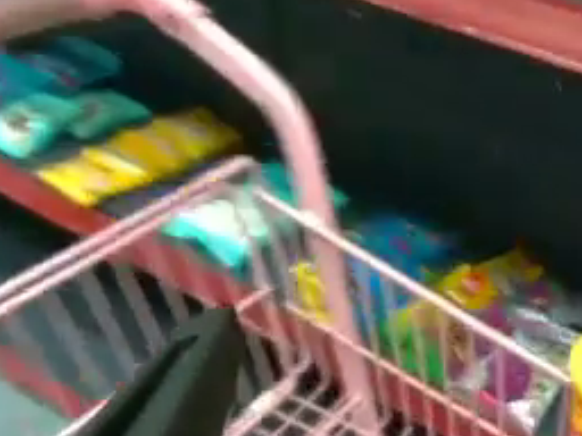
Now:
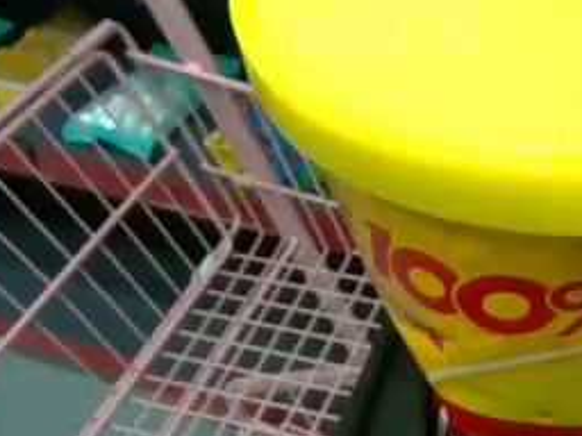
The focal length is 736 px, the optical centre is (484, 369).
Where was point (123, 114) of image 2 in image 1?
[224, 223]
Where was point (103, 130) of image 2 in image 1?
[199, 231]
